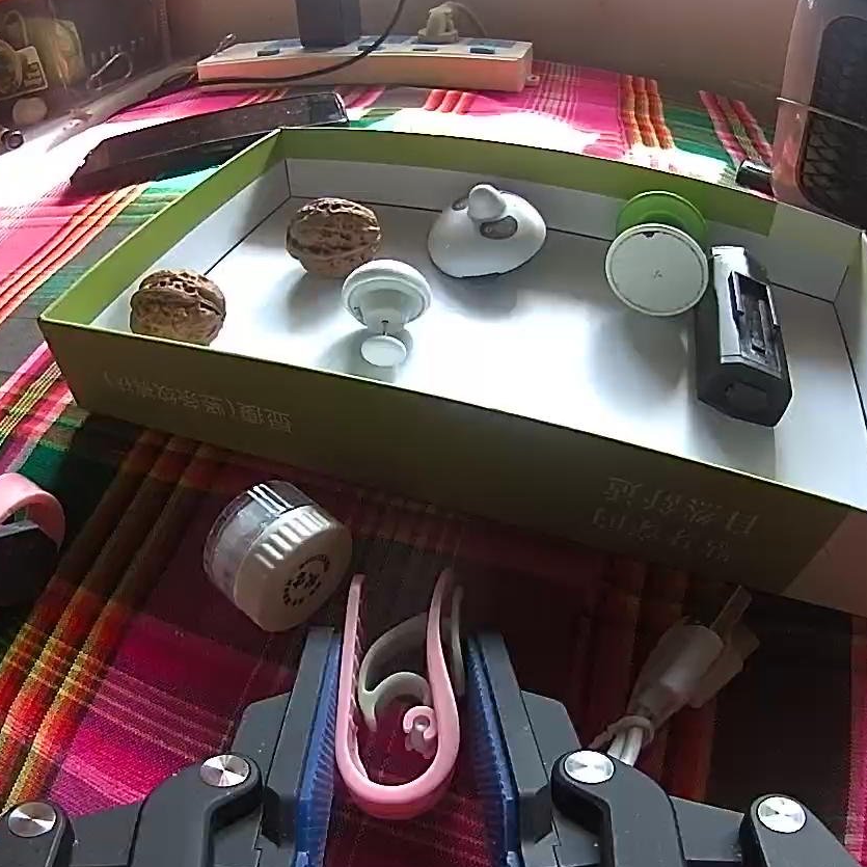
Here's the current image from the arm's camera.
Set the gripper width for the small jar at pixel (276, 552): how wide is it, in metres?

I'd estimate 0.028 metres.

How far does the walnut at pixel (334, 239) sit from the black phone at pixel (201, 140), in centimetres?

I'd say 17.2 centimetres.

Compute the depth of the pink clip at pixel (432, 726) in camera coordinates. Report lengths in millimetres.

Close to 103 millimetres.

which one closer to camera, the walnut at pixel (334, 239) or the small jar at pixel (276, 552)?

The small jar is closer to the camera.

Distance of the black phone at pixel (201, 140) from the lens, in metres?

The depth is 0.301 metres.

